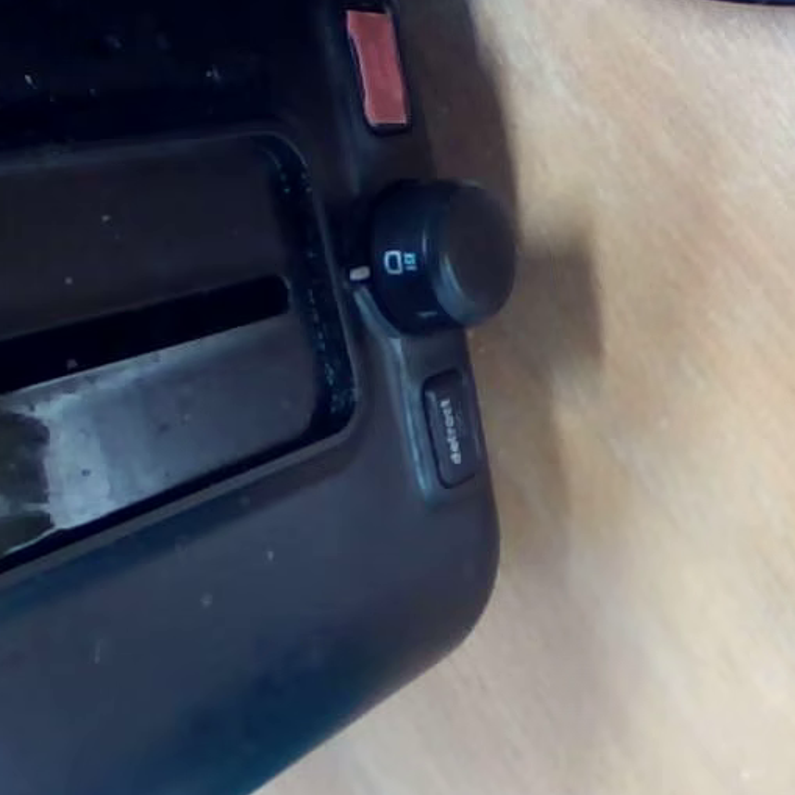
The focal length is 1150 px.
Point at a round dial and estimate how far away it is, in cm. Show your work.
Location: (436, 255)
Opposite edges: (439, 181), (439, 328)
Size in pixels = 328 - 181 = 147 px
Actual size ≈ 3.5 cm
Distance = focal length · actual size / size in pixels = 1150 · 3.5 / 147 = 27.4 cm
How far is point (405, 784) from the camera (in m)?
0.450
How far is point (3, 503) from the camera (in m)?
0.214
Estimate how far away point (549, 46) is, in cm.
31.8
